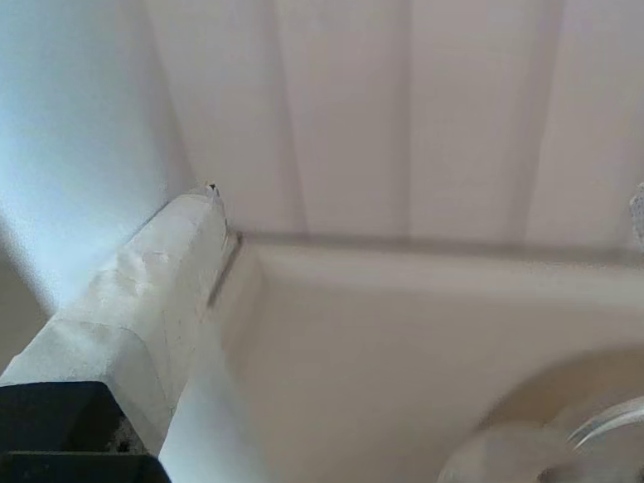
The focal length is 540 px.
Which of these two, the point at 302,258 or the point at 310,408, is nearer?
the point at 310,408

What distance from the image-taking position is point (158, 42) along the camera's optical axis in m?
0.38

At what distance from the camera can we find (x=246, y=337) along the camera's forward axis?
389 mm

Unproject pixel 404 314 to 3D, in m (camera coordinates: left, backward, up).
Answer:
(-0.061, -0.389, -0.053)

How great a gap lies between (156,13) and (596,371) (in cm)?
36.9

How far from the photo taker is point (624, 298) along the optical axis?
36.7cm

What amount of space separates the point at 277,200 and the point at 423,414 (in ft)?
0.65

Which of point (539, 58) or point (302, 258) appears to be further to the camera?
point (302, 258)

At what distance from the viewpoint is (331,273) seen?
1.407 ft

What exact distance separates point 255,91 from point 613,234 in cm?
27.3

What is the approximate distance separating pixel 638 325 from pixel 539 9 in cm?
22.2

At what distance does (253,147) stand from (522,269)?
0.716ft

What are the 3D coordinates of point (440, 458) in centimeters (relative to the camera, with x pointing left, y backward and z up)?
(-6.7, -29.9, -12.2)

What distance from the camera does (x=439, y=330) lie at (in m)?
0.37

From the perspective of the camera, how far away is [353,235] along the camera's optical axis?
42.9 cm

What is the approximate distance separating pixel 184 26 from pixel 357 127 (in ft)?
0.43

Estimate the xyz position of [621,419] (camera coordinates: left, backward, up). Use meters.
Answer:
(-0.175, -0.298, -0.104)

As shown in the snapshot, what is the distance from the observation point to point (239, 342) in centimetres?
38.6

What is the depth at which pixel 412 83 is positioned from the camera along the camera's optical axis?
13.54 inches

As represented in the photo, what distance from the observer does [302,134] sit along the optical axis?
0.39 meters
